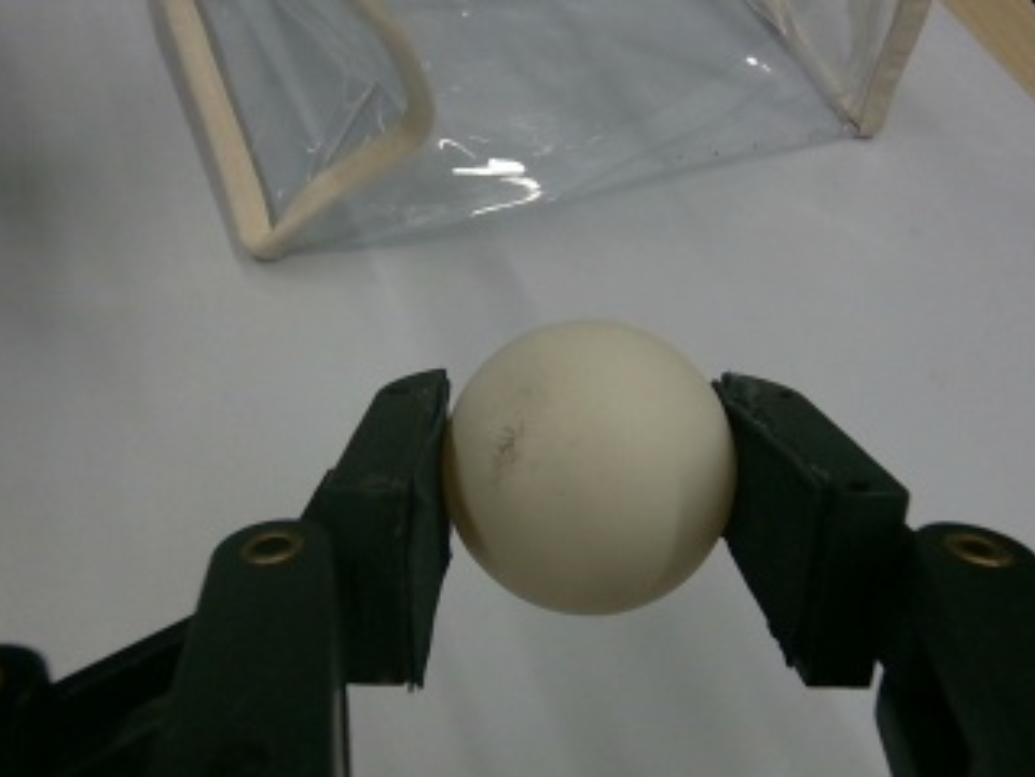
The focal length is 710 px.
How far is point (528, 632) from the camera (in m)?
0.176
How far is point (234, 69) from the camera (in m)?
0.250
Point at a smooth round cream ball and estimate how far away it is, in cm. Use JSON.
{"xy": [587, 458], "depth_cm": 6.8}
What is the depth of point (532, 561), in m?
0.073
